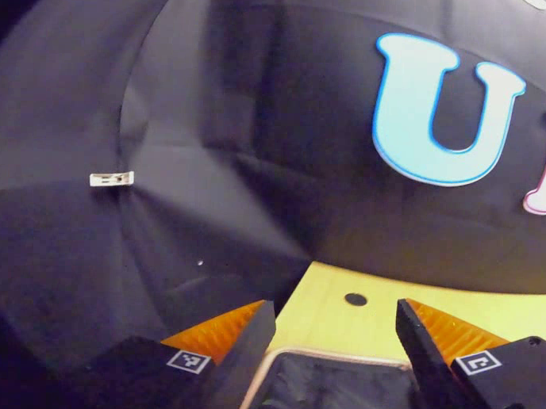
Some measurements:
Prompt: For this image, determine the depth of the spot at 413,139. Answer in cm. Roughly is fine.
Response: The camera is 40 centimeters from the spot at 413,139.

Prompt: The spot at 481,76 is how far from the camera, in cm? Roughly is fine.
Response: 31 centimeters, roughly.

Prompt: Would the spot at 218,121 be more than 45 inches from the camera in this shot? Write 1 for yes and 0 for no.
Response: 0

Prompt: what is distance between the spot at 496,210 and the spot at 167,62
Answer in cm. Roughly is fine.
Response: Estimated: 80 centimeters.

